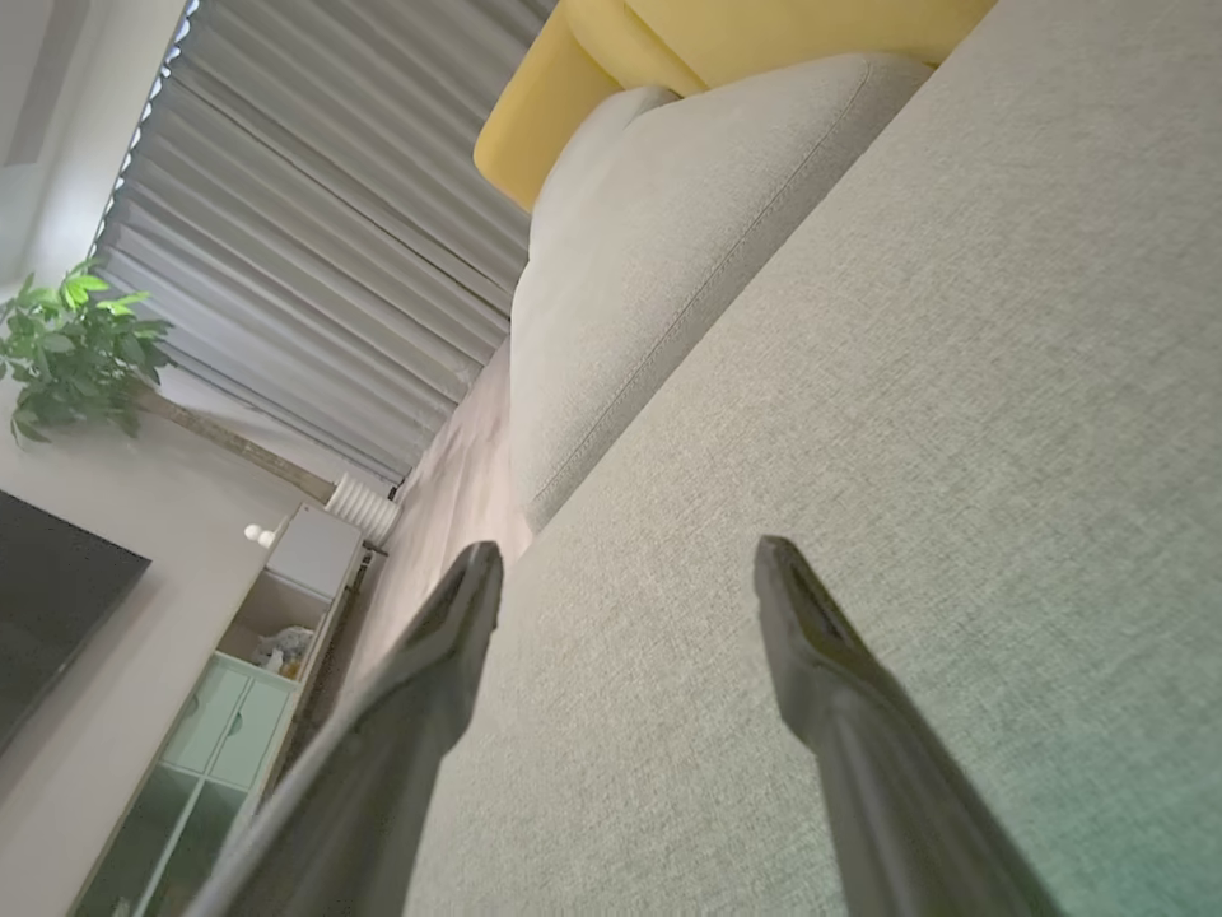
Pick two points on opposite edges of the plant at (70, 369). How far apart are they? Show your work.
Actual size ≈ 75.8 cm
Opposite edges: (30, 440), (112, 295)
Apparent size = √((112 − 30)² + (440 − 295)²) = 167 px
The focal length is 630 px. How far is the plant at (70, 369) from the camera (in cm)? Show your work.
Depth = focal length × actual size ÷ apparent size = 630 × 75.8 ÷ 167 = 286.0 cm
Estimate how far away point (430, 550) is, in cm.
247.4
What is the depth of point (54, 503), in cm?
259.8
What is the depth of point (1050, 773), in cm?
12.7
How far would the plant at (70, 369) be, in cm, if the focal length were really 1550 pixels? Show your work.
Depth = focal length × actual size ÷ apparent size = 1550 × 75.8 ÷ 167 = 703.5 cm
